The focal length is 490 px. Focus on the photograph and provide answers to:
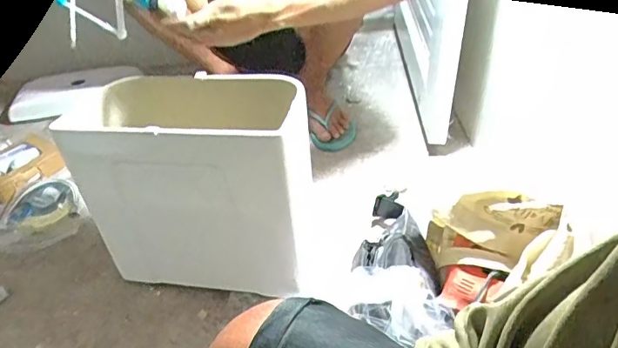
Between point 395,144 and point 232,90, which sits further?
point 395,144

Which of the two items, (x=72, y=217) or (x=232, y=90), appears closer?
(x=232, y=90)

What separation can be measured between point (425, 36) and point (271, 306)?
0.85m

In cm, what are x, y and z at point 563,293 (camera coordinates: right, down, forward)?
(14.6, 6.9, 28.0)

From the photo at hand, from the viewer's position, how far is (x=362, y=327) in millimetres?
436

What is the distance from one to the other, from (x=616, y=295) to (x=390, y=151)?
0.88 metres

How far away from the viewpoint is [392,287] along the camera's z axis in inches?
25.55

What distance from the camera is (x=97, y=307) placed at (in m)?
0.79

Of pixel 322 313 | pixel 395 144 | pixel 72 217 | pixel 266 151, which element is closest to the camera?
pixel 322 313

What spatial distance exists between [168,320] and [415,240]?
16.41 inches

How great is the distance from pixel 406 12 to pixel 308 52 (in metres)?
0.40

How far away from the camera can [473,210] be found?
695mm

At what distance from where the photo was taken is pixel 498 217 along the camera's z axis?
2.275 feet

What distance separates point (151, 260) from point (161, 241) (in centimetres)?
4.8

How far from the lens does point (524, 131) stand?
65.8 cm

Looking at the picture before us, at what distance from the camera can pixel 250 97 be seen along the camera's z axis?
72.4cm

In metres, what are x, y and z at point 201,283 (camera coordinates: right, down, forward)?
(-0.173, 0.176, 0.785)

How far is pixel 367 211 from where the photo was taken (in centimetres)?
97.6

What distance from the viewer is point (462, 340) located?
0.33m

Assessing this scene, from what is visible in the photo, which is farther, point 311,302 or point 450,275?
point 450,275

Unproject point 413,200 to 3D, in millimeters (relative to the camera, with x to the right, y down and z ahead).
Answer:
(258, 66, 1207)

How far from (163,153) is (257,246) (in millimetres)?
190

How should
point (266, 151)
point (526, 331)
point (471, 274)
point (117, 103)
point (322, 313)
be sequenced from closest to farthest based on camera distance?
point (526, 331)
point (322, 313)
point (266, 151)
point (471, 274)
point (117, 103)
